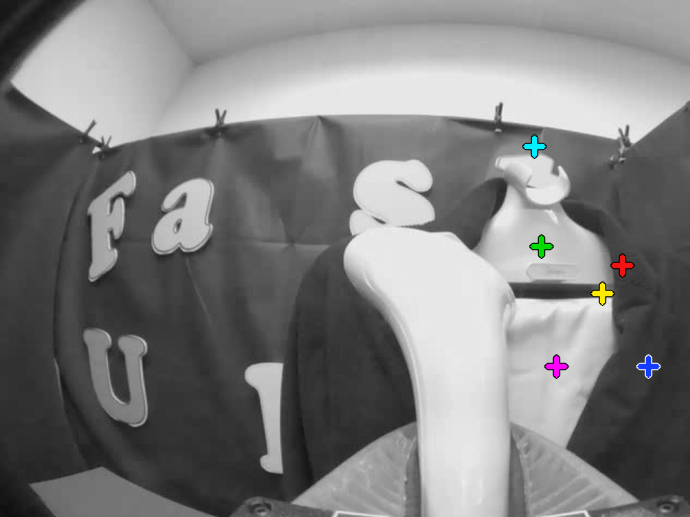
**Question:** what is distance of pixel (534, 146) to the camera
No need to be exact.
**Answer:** 34 inches

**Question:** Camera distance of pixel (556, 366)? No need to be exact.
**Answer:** 9 inches

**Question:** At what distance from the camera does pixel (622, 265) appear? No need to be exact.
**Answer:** 9 inches

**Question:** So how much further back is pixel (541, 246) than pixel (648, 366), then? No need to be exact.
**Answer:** 4 inches

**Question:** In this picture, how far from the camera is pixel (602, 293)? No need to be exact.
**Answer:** 10 inches

